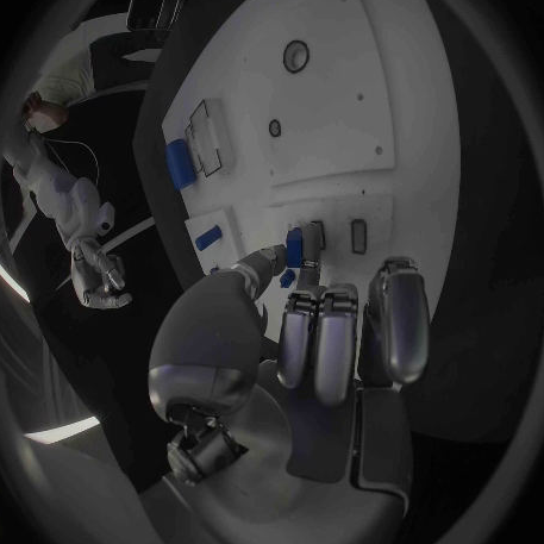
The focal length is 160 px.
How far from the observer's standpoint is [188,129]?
0.17m

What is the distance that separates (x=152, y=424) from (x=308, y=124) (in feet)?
6.14

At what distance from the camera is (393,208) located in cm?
9.6

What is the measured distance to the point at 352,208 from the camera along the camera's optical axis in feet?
0.36

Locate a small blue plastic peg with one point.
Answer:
(295,244)

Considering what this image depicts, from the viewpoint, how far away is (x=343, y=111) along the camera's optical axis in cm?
8.1

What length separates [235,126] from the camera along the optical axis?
0.14m

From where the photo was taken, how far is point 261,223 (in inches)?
7.42

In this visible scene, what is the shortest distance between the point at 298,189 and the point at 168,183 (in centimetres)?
34.0

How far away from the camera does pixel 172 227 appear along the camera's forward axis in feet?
1.37

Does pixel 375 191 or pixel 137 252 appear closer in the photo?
pixel 375 191

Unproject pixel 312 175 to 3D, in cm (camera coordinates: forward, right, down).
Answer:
(11.7, 3.2, -6.1)

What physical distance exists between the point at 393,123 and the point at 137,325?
1.71 meters

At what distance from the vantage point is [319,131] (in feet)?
0.32

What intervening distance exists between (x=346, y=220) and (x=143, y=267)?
1681 mm

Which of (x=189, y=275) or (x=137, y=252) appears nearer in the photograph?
(x=189, y=275)

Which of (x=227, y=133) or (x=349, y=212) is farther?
(x=227, y=133)

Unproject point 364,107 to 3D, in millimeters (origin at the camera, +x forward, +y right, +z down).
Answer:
(72, 59, -83)
